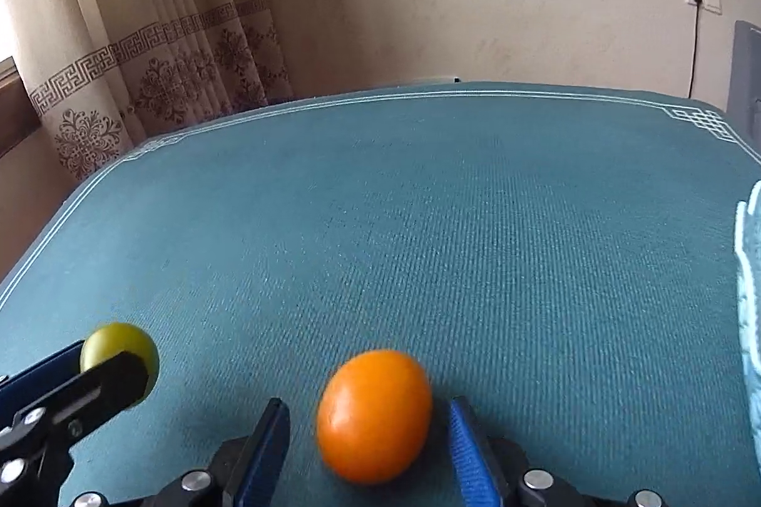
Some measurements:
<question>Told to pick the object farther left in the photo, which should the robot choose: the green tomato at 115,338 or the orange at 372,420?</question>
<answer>the green tomato</answer>
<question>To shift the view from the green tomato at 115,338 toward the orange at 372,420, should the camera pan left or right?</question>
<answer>right</answer>
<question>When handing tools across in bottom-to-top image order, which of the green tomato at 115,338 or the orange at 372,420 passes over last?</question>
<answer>the green tomato</answer>
